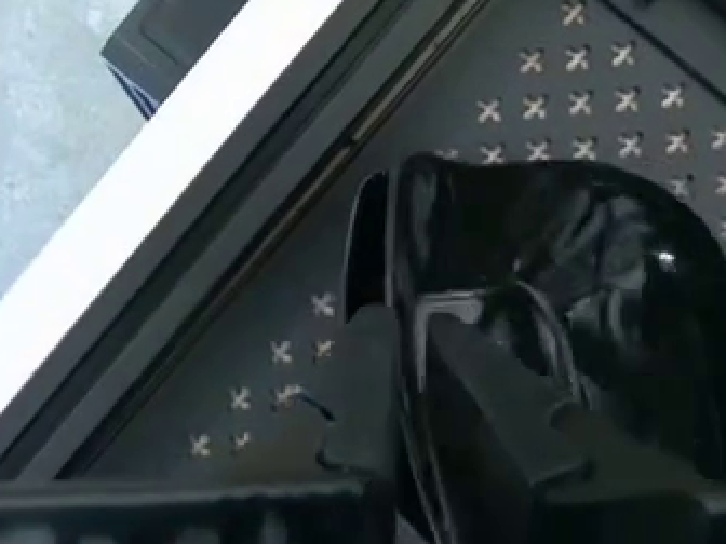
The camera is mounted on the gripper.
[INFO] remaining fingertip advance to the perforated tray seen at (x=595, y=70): 8 centimetres
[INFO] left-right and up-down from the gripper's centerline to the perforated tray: 5 centimetres right, then 3 centimetres up
